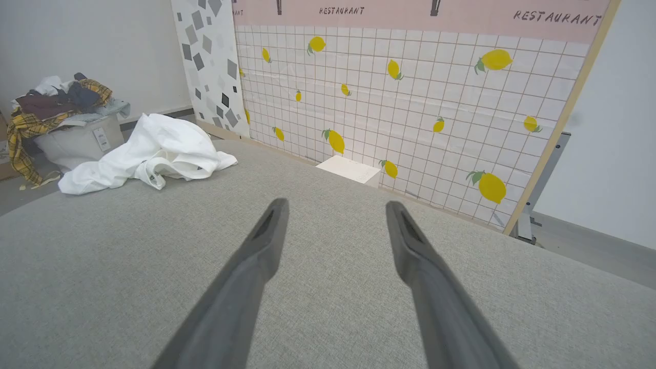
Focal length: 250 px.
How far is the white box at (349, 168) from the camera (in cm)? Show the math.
Real span ≈ 22.9 cm
Edges: (325, 160), (378, 178)
Apparent span = √((378 − 325)² + (178 − 160)²) = 56 px
Depth = focal length × real span ÷ apparent span = 250 × 22.9 ÷ 56 = 102.2 cm
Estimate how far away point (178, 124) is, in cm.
42.5
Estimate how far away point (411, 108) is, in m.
0.837
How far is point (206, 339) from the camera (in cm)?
6.0
